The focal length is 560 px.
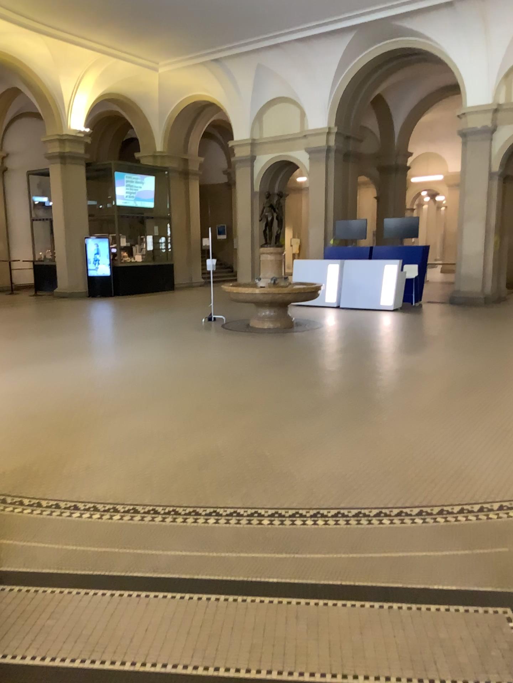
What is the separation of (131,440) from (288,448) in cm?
127

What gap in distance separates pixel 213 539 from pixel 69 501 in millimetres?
1024

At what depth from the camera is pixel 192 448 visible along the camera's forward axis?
4.35 meters

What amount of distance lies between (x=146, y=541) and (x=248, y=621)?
2.83ft

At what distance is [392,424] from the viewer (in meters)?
4.82

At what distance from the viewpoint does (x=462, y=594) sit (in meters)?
2.53

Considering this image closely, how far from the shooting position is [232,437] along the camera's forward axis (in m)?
4.57

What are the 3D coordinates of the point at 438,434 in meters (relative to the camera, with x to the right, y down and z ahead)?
(1.47, 0.81, 4.53)

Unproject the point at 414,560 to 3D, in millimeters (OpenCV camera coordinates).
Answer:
(793, 1132, 2809)

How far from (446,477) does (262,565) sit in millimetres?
1585

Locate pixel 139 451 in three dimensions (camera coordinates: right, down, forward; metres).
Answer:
(-0.89, 0.90, 4.30)

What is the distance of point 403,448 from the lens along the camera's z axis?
4.27 m

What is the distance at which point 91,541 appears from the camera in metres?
3.01

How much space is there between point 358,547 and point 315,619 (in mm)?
652

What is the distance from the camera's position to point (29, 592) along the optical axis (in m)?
2.55

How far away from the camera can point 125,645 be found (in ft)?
7.29

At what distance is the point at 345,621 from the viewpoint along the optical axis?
2.34 m
